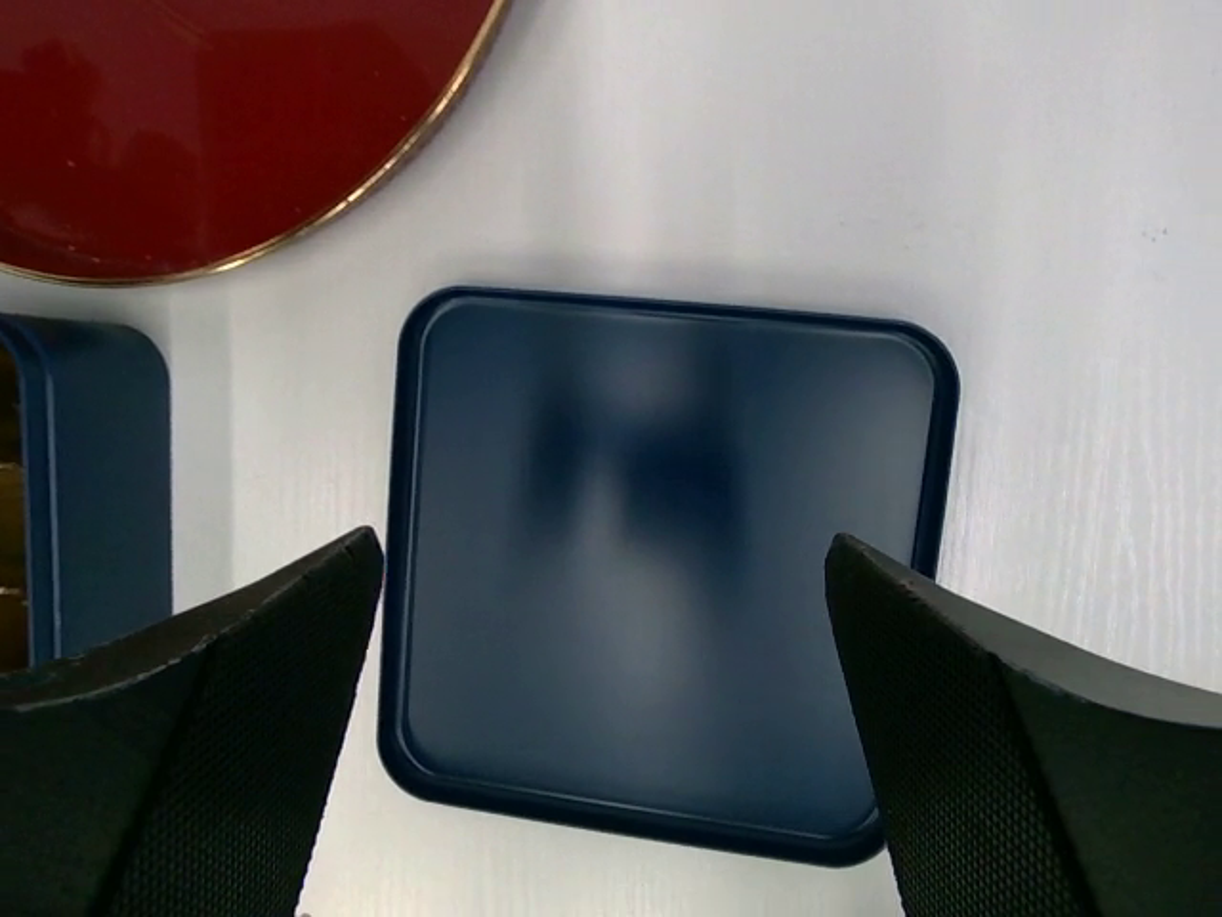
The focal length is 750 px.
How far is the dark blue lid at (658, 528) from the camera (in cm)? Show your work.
Actual span ≈ 18.9 cm
Edge pixels: (621, 831), (687, 304)
Span in pixels = √((687 - 621)² + (831 - 304)²) = 531 px
Distance from the camera = focal length · actual span / span in pixels = 750 · 18.9 / 531 = 26.7 cm
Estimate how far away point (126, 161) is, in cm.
26.6
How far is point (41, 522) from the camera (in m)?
0.228
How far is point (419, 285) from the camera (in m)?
0.263
